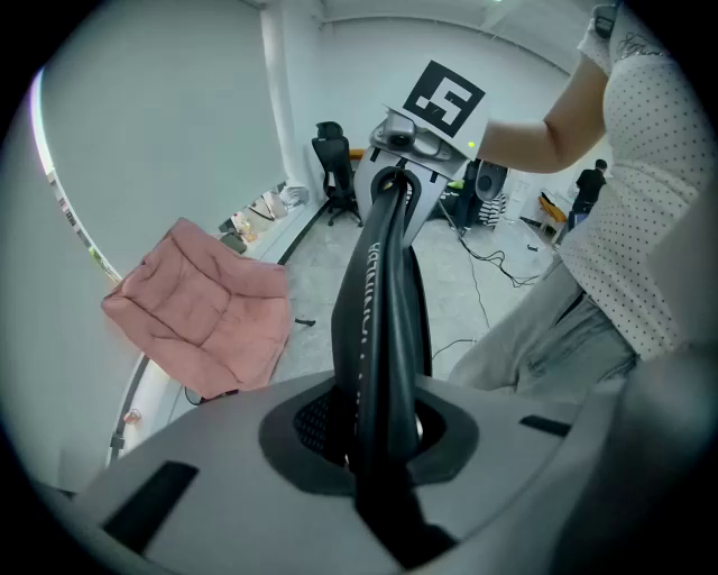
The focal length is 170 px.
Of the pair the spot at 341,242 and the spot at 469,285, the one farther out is the spot at 341,242.
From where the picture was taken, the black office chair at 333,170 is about 1.61 m away.
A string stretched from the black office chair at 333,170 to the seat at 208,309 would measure 1.72 m.
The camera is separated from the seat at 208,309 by 0.71 m.
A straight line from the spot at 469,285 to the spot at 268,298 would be 1.58 m long.
